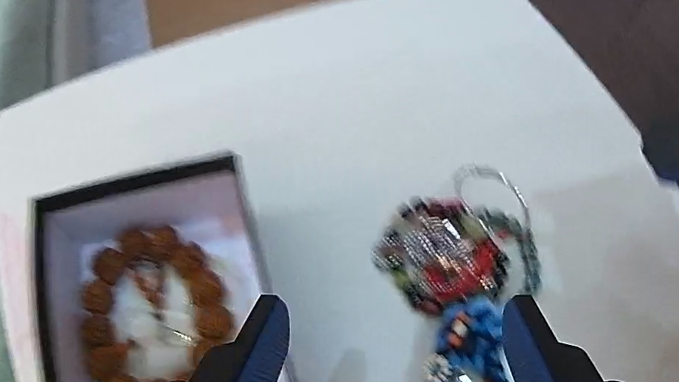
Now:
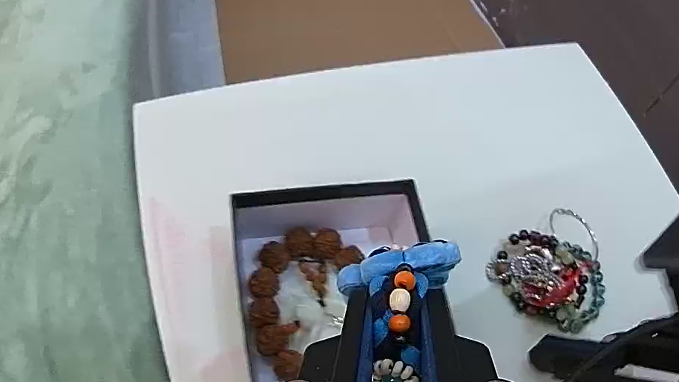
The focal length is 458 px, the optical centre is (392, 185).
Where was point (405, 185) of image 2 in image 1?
[225, 161]
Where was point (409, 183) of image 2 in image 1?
[231, 159]
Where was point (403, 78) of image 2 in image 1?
[273, 36]
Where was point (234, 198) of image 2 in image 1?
[35, 202]
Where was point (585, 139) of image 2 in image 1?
[508, 78]
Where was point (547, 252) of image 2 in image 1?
[450, 225]
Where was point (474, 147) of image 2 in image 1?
[357, 103]
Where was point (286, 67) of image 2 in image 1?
hidden
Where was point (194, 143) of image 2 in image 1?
[44, 146]
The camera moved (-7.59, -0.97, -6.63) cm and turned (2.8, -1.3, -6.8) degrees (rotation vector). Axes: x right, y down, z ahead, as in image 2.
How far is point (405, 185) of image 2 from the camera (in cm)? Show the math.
Match in image 1: (225, 161)
Lens distortion: too large to triangulate
Depth ≈ 26.5 cm
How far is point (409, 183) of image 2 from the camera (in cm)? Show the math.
Match in image 1: (231, 159)
Lens distortion: too large to triangulate
Depth ≈ 26.5 cm
